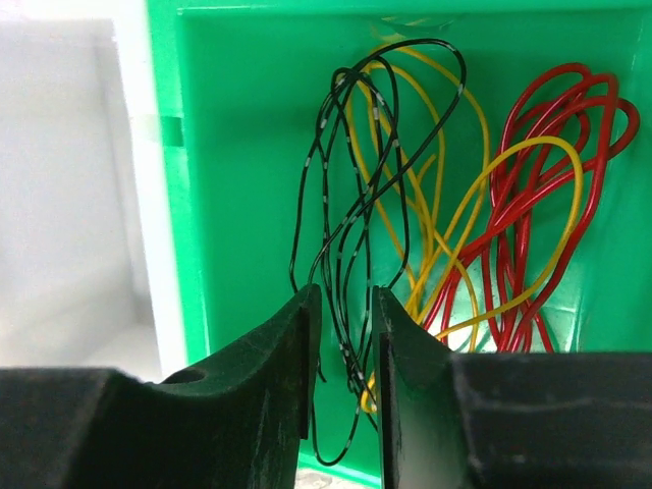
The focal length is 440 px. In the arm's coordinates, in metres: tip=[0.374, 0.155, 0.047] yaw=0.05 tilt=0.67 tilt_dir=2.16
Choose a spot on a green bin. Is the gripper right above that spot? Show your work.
Green bin: pixel (229, 153)
Going straight down, the gripper lands at: (378, 268)
Gap right in the picture ≈ -0.021 m
Gap up in the picture ≈ 0.050 m
Picture right, in the arm's axes = (cos(yaw), sin(yaw)) = (cos(0.05), sin(0.05)) = (0.999, 0.050)
Picture up, in the arm's axes = (-sin(yaw), cos(yaw)) = (-0.050, 0.999)
Move = gap right × picture right + gap up × picture up = -0.021 × (0.999, 0.050) + 0.050 × (-0.050, 0.999) = (-0.023, 0.049) m
Target = tip + move = (0.374, 0.155) + (-0.023, 0.049) = (0.351, 0.204) m
Distance to move = √((-0.023)² + 0.049²) = 0.054 m
Lined up (within 0.02 m)? 0.054 ≥ 0.02, so no
